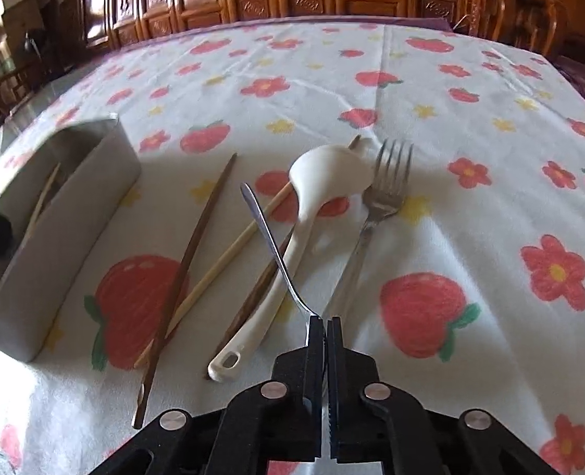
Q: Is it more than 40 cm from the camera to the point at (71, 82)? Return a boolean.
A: true
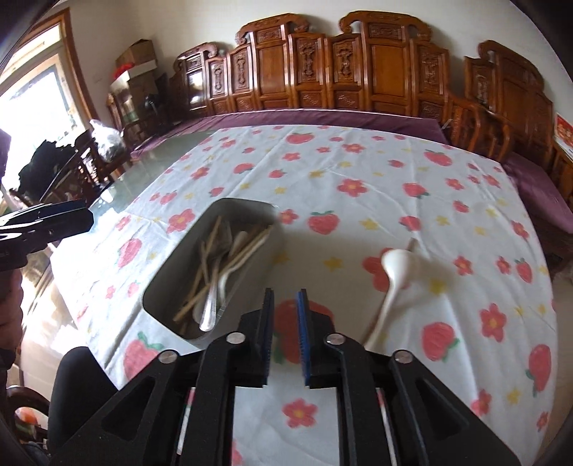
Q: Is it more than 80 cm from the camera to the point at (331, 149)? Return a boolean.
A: false
